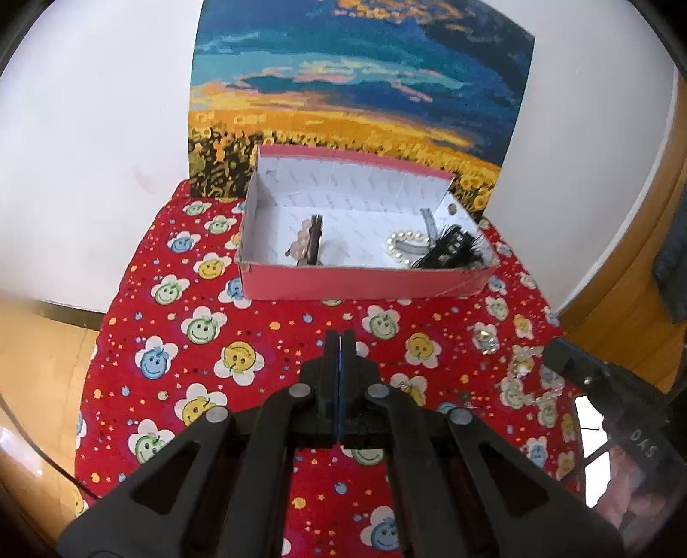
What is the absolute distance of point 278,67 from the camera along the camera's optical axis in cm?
24.4

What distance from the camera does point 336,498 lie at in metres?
0.13

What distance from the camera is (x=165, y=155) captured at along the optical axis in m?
0.33

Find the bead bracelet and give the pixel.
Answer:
(522, 369)

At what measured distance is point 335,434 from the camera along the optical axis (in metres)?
0.07

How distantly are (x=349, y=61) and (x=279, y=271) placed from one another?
27.3 cm

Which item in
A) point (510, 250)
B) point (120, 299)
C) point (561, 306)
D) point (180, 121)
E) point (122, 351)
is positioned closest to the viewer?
point (122, 351)

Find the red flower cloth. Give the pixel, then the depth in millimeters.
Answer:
[129,301], 195 millimeters

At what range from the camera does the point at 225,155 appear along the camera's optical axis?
0.31 metres

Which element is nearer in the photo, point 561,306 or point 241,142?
point 241,142

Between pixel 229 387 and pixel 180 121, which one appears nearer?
pixel 229 387

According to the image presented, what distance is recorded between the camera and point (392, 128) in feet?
1.04

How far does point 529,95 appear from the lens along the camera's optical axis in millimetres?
301

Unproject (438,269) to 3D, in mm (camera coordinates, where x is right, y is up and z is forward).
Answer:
(103, 5, 261)

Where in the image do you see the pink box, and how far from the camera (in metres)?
[365, 286], 0.239 metres

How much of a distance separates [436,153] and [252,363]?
1.195 feet

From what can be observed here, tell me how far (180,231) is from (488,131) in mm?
466

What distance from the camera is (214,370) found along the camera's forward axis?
0.586 ft

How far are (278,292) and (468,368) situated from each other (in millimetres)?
194

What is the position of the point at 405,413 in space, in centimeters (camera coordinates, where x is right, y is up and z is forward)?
(1.9, -4.0, 6.6)
